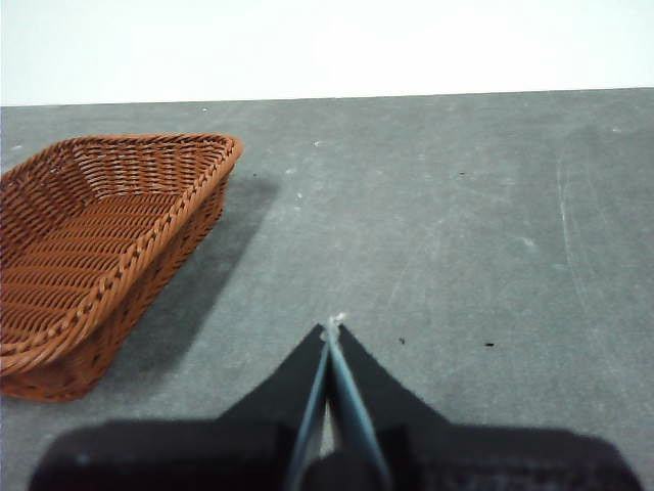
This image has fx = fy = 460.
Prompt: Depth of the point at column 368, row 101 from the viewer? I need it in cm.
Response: It's roughly 70.0 cm from the lens.

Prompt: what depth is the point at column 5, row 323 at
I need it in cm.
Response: The camera is 32.2 cm from the point at column 5, row 323.

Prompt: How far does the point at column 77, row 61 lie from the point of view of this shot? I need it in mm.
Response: Its depth is about 736 mm.

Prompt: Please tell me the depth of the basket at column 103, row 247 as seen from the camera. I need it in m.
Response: 0.392 m or so.

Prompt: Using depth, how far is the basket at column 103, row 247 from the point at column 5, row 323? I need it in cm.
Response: About 9.4 cm, straight-line.

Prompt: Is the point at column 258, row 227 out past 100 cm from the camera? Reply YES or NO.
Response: NO

